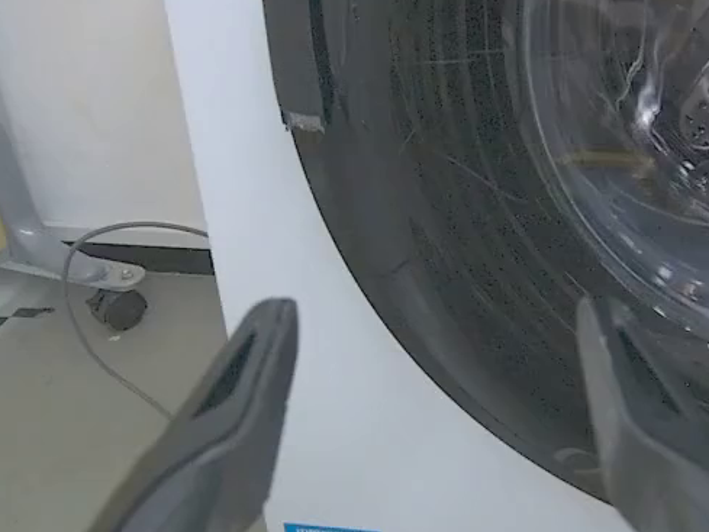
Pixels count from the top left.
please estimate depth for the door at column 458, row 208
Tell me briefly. It's roughly 31.6 centimeters from the lens.
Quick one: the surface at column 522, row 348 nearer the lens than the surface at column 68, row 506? Yes
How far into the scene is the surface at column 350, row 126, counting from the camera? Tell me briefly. About 29.5 centimeters from the camera.
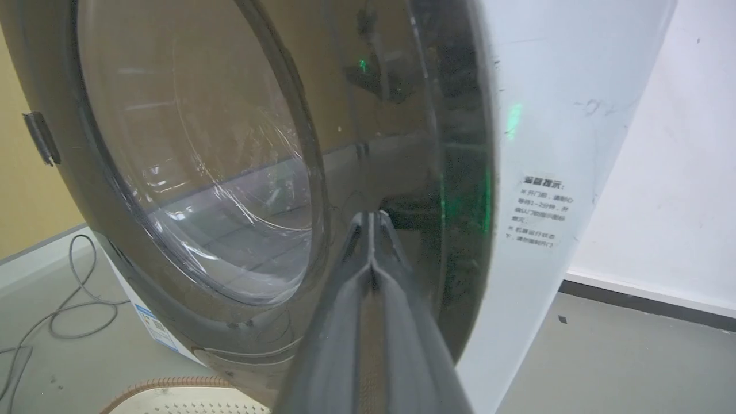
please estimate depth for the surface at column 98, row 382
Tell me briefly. It's roughly 51.3 centimeters from the lens.
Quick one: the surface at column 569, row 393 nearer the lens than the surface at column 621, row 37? No
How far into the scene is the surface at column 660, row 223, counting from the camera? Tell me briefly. About 60.1 centimeters from the camera.
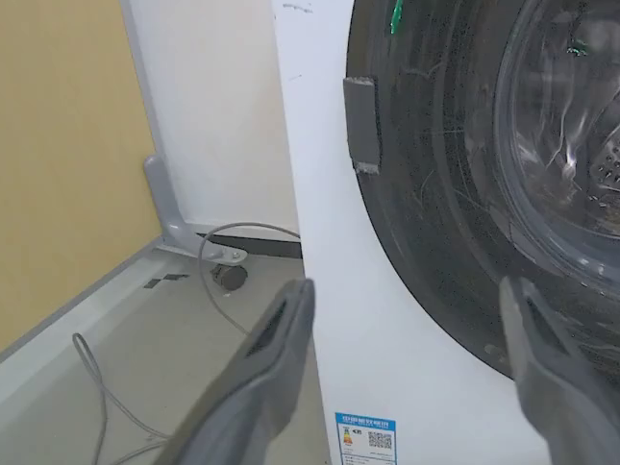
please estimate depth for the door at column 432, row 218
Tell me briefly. It's roughly 33.4 centimeters from the lens.
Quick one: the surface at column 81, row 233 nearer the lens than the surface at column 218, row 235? Yes
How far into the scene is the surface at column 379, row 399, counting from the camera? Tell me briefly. About 48.0 centimeters from the camera.
